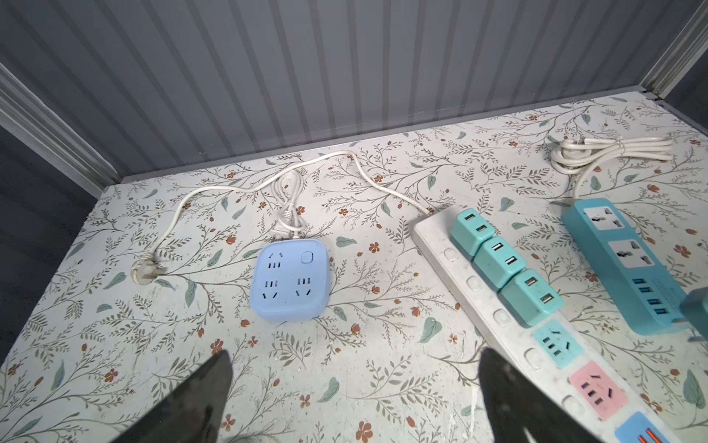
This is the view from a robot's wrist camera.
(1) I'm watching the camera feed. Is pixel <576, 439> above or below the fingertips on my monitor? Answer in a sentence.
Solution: In the photo, pixel <576, 439> is below the fingertips.
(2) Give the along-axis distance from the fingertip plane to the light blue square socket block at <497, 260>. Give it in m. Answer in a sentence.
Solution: Moving straight along its axis, the tool tip reaches the level of the light blue square socket block at <497, 260> after 0.151 metres.
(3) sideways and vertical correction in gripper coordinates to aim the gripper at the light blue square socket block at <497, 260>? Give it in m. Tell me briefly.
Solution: Move 0.152 metres to the right and 0.063 metres down.
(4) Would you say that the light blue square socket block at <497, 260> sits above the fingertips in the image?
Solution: Yes.
